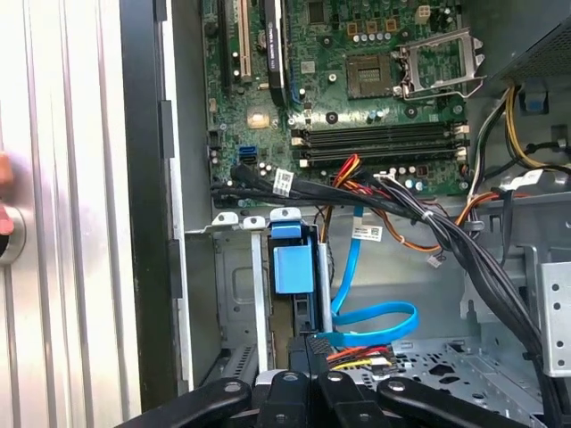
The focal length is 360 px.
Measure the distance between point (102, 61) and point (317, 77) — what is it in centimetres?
22.9

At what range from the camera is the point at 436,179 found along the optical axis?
0.332 m

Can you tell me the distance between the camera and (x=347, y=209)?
13.73 inches

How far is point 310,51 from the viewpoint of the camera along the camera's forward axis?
34.1cm

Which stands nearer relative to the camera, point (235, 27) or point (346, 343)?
point (346, 343)

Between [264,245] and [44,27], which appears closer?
[264,245]

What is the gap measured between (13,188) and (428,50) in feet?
1.462

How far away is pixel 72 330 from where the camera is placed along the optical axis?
14.62 inches

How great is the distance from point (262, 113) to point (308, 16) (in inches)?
4.15

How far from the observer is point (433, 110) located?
0.333 metres

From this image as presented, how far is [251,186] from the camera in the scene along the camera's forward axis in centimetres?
29.0

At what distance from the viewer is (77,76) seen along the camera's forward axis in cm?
37.3

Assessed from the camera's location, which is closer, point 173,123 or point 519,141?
point 173,123

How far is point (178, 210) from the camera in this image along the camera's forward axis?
0.191 meters

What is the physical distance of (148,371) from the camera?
18.4 centimetres

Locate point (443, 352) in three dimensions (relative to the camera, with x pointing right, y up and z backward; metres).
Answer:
(0.152, -0.128, -0.334)

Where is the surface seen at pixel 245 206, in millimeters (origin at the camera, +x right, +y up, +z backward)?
(-36, 11, -340)

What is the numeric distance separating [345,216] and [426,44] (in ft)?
0.578

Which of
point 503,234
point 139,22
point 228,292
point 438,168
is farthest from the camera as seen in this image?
point 228,292

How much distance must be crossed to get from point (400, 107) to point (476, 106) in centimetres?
7.7

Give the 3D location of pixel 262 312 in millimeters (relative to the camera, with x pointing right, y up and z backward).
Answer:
(-12, -54, -201)

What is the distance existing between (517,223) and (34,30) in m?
0.499

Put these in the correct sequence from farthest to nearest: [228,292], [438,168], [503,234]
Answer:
[228,292] > [438,168] > [503,234]
